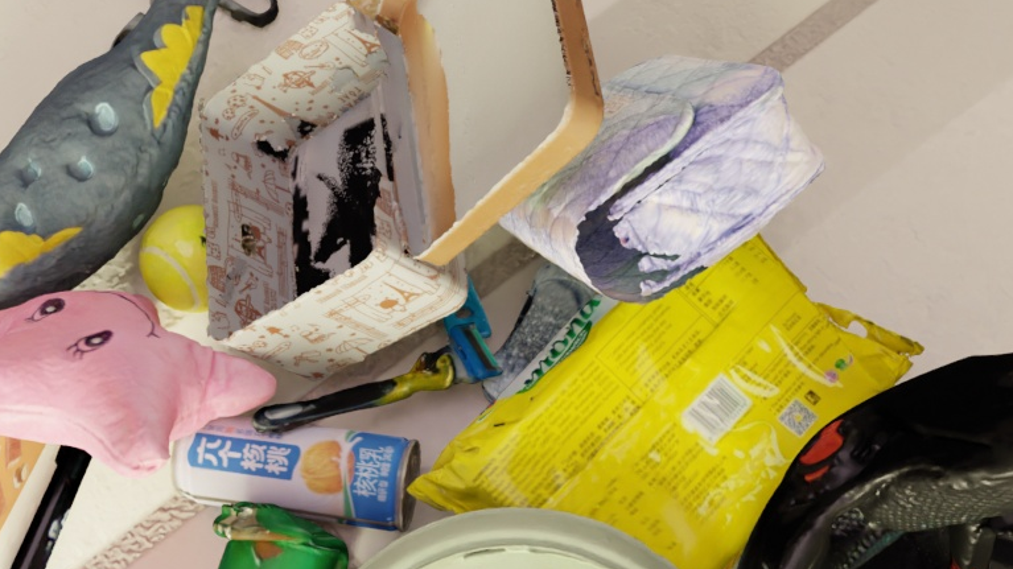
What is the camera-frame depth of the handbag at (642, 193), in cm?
64.2
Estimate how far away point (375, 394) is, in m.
0.670
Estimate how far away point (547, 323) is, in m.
0.684
